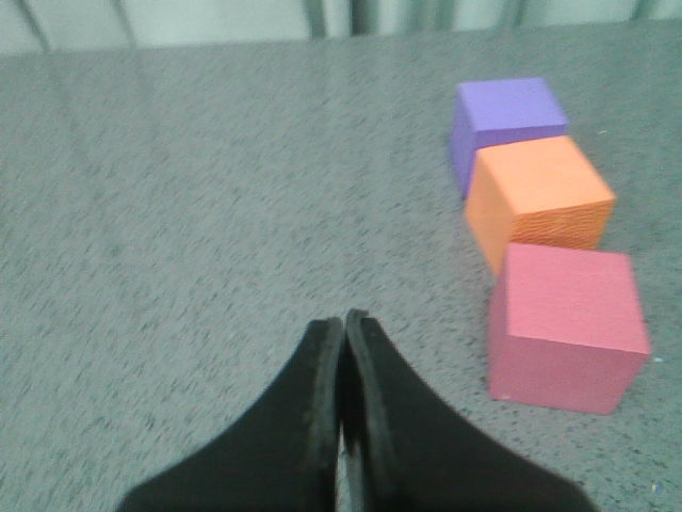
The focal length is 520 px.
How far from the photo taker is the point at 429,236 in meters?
0.36

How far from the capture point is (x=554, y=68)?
0.52 meters

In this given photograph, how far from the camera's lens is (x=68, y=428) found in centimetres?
27.8

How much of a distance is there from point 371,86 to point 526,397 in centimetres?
33.7

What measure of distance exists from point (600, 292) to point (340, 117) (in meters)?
0.29

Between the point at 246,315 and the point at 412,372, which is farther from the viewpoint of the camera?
the point at 246,315

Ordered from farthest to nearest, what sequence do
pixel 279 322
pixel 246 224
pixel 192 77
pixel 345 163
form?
pixel 192 77 → pixel 345 163 → pixel 246 224 → pixel 279 322

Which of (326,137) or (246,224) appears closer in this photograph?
(246,224)

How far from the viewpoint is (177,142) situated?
0.46 m

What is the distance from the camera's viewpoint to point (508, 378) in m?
0.26

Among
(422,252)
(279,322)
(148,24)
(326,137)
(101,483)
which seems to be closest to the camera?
(101,483)

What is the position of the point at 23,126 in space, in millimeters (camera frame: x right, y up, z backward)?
(-295, 98, -488)

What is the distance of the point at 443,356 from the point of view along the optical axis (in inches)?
11.74

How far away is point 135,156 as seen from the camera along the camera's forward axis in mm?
448

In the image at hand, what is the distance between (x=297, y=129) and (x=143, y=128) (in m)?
0.14

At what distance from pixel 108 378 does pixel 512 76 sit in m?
0.43

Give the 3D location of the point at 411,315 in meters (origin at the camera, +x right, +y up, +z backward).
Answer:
(0.043, -0.051, -0.319)

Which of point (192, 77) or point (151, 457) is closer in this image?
point (151, 457)

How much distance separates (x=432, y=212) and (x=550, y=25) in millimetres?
335

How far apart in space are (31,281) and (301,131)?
238 mm

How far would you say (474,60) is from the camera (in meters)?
0.54

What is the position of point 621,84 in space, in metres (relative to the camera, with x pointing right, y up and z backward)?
(0.259, 0.137, -0.489)

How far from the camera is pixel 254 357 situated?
302mm
